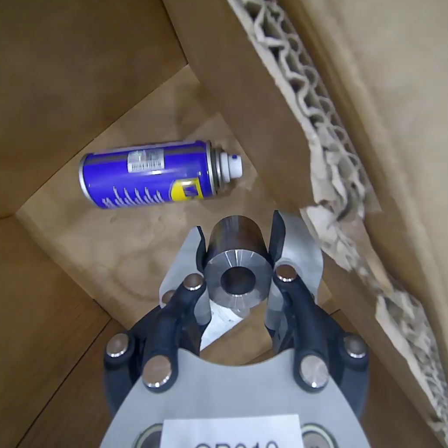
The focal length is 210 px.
Next: overall length of the blue spray can at 170,171. Give it in centimetres.
11.8
Ignore everything else; how wide is the blue spray can at 170,171? Give it in centimetres.
4.4
What's the depth of the blue spray can at 170,171 in this frame? Give it in centimetres.
15.2
